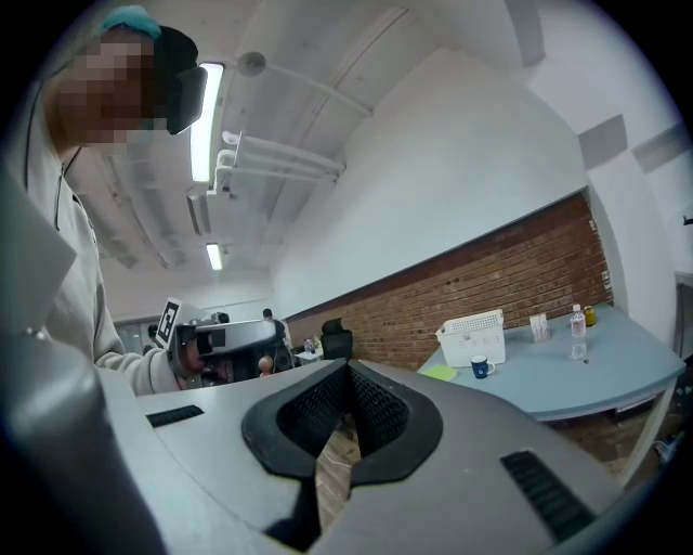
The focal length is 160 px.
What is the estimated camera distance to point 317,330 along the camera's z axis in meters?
2.882

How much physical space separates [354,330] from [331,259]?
0.961 m

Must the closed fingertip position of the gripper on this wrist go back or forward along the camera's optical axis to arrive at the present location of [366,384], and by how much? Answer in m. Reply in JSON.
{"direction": "back", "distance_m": 0.023}

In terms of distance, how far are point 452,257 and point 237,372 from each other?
1347 millimetres

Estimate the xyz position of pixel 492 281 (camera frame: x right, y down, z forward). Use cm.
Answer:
(99.0, 2.0, 88.4)

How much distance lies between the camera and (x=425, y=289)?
1298 mm

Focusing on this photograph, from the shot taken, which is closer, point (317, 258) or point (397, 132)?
point (397, 132)

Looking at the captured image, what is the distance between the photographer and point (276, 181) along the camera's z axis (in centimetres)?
191.8

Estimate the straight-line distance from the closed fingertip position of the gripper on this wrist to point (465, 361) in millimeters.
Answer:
912

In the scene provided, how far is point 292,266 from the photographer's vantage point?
3.055 metres

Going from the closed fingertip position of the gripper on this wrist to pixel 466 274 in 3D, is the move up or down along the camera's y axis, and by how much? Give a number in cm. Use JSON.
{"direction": "up", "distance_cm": 7.8}

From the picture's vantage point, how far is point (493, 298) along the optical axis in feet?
2.901

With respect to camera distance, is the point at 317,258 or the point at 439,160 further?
the point at 317,258

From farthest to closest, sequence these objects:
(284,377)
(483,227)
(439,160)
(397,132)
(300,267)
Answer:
(300,267), (397,132), (439,160), (483,227), (284,377)

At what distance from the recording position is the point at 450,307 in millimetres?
1132

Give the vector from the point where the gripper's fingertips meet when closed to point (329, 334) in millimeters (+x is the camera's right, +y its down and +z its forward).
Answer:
(-180, 608, 1750)

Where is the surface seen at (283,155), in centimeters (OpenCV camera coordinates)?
(-66.4, -130.8, 143.6)

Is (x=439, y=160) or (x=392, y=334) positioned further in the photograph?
(x=392, y=334)

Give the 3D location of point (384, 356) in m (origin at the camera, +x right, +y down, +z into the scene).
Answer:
(0.444, 0.878, 1.713)

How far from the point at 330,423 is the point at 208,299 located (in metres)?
4.641

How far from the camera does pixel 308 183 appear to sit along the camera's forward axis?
2.101 meters

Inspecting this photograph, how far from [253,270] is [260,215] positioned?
2.231 metres

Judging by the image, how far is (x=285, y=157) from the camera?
4.805 ft

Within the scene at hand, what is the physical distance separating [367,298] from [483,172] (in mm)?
1543

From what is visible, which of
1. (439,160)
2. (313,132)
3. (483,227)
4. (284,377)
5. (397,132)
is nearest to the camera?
(284,377)

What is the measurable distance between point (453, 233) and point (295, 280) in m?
2.693

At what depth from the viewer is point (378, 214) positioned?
141.5cm
